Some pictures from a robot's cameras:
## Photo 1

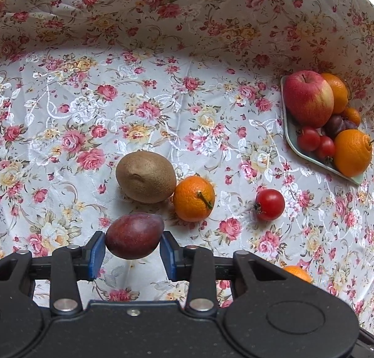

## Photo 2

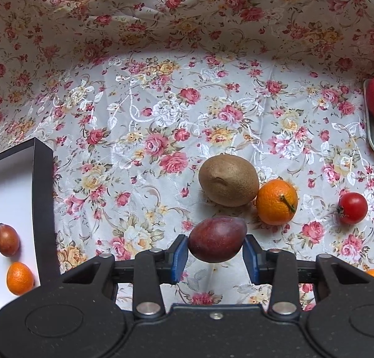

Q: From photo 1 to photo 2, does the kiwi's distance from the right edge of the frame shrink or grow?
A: shrink
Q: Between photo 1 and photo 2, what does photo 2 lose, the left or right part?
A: right
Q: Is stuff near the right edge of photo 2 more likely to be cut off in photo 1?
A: no
